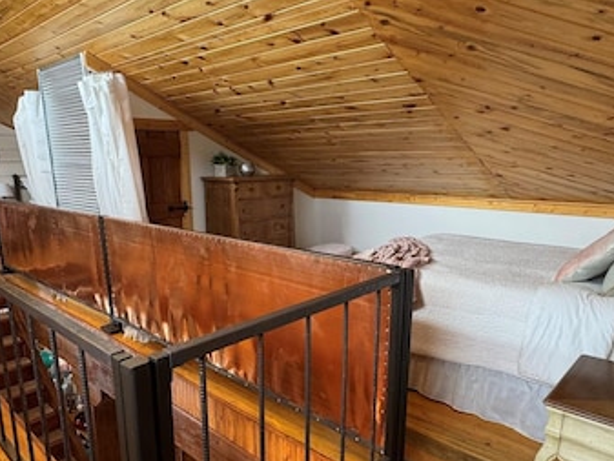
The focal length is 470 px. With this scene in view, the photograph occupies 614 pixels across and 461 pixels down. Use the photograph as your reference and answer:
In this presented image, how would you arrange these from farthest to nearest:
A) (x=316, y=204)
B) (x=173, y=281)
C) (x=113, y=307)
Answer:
(x=316, y=204) > (x=113, y=307) > (x=173, y=281)

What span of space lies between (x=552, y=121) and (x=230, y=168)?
9.73 ft

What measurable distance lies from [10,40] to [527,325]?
13.1ft

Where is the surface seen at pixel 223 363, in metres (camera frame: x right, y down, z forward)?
(-0.48, 0.75, 2.53)

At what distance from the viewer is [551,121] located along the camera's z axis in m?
2.71

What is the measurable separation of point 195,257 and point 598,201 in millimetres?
2863

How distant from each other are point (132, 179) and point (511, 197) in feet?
9.69

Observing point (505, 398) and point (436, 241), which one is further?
point (436, 241)

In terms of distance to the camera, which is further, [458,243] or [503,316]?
[458,243]

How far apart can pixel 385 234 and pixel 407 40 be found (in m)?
2.59

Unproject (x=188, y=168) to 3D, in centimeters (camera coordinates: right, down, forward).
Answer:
(-120, -59, 467)

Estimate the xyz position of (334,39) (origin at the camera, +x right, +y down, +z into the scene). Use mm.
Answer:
(126, -988, 2608)

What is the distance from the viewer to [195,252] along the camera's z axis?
242 cm

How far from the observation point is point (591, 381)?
1.60 m

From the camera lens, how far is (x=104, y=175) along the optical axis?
3.56 m

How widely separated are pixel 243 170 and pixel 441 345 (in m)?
3.02

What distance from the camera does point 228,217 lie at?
461cm

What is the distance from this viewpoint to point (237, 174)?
4.79m

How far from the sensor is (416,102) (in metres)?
2.99

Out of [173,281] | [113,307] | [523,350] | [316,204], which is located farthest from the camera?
[316,204]

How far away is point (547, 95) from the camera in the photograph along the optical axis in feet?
8.20

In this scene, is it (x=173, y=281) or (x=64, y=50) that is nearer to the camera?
(x=173, y=281)

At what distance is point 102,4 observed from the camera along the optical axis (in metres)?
2.73
